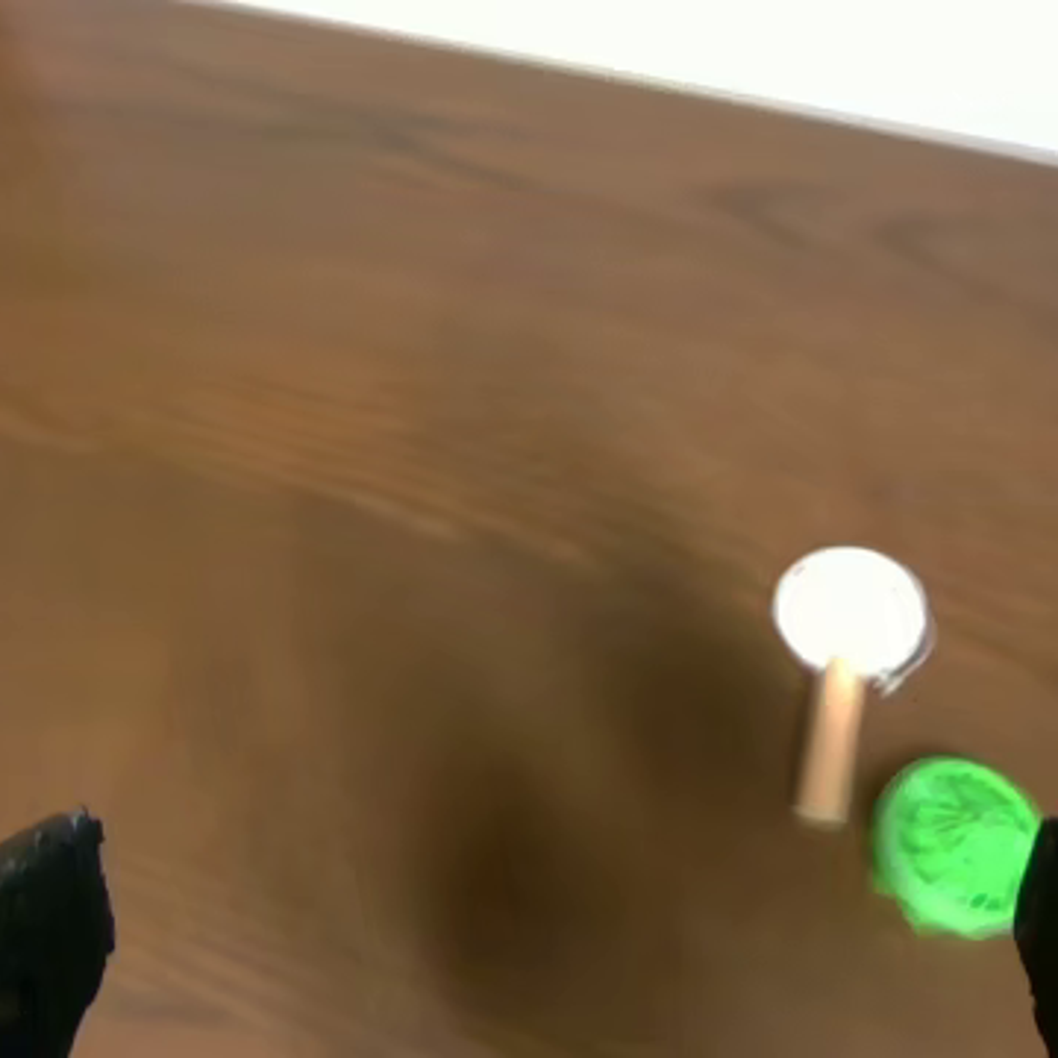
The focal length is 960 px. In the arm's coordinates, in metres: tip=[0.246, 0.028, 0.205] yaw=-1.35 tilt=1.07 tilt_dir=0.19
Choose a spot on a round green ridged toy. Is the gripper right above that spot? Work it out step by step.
Round green ridged toy: at (959, 821)
Where the gripper would land: below the image
Error right in the image ~ 0.141 m
Error up in the image ~ 0.071 m
Image right, in the arm's axes = (cos(yaw), sin(yaw)) = (cos(-1.35), sin(-1.35)) = (0.219, -0.976)
Image up, in the arm's axes = (-sin(yaw), cos(yaw)) = (0.976, 0.219)
Move = error right * image right + error up * image up = 0.141 * (0.219, -0.976) + 0.071 * (0.976, 0.219) = (0.100, -0.122) m
New position = tip + move = (0.246, 0.028) + (0.100, -0.122) = (0.346, -0.094) m
Distance to move = sqrt(0.100**2 + (-0.122)**2) = 0.158 m
Lined up (within 0.02 m)? 0.158 >= 0.02, so no
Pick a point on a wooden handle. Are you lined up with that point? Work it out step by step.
Wooden handle: at (821, 806)
Where the gripper would land: below the image
Error right in the image ~ 0.102 m
Error up in the image ~ 0.079 m
Image right, in the arm's axes = (cos(yaw), sin(yaw)) = (cos(-1.35), sin(-1.35)) = (0.219, -0.976)
Image up, in the arm's axes = (-sin(yaw), cos(yaw)) = (0.976, 0.219)
Move = error right * image right + error up * image up = 0.102 * (0.219, -0.976) + 0.079 * (0.976, 0.219) = (0.099, -0.082) m
New position = tip + move = (0.246, 0.028) + (0.099, -0.082) = (0.345, -0.054) m
Distance to move = sqrt(0.099**2 + (-0.082)**2) = 0.129 m
Lined up (within 0.02 m)? 0.129 >= 0.02, so no
